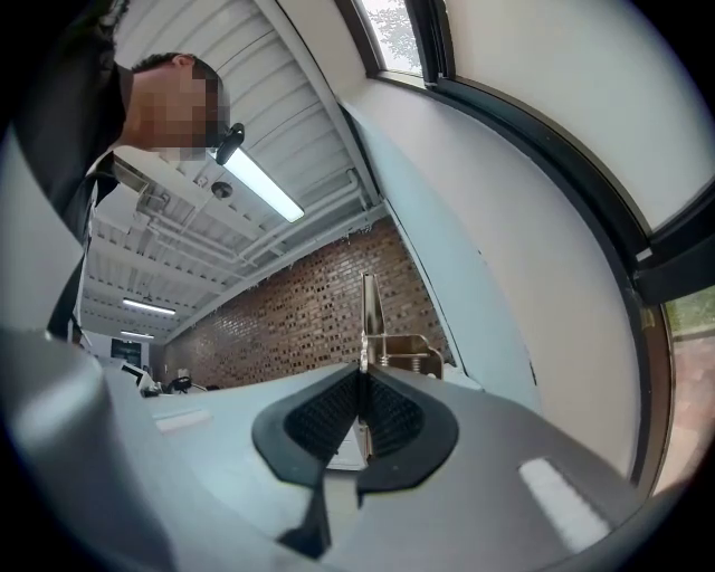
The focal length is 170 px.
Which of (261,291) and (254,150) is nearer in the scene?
(254,150)

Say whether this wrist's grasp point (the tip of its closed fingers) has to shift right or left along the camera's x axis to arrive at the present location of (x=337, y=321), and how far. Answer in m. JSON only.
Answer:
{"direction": "left", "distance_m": 0.253}

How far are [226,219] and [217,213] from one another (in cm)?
12.6

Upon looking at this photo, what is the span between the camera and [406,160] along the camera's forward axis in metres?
0.411

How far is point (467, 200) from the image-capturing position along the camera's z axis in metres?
0.289

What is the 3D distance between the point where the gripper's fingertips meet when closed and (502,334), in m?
0.353

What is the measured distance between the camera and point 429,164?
34.8 centimetres

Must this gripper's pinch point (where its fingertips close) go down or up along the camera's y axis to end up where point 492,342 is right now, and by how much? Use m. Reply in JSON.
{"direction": "down", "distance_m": 0.110}

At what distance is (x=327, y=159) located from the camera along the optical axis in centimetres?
156.0

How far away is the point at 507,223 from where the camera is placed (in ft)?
0.812

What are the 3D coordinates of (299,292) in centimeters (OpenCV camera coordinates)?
(-79.1, 15.2, 207.5)

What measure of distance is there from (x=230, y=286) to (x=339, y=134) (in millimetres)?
3188

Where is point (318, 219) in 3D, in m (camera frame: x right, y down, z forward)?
(-0.613, -0.864, 2.288)

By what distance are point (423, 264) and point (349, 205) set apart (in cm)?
152.4

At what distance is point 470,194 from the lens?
0.948ft

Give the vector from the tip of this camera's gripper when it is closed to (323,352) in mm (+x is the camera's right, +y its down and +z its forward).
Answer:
(-413, 733, 1623)

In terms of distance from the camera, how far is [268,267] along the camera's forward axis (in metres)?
2.230

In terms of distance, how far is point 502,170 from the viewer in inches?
10.87

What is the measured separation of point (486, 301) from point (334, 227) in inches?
77.42

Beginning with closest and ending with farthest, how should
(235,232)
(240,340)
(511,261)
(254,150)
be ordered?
1. (511,261)
2. (254,150)
3. (235,232)
4. (240,340)

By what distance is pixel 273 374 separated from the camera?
6.090 ft

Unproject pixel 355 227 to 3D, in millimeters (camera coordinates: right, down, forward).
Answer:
(-79, -670, 2084)

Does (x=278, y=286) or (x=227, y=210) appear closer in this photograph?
(x=227, y=210)

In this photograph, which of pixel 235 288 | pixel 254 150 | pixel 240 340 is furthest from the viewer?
pixel 235 288

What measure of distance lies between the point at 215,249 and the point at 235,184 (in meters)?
1.100

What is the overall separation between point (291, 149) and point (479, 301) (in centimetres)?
191.9

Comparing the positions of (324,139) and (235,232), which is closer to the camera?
(324,139)
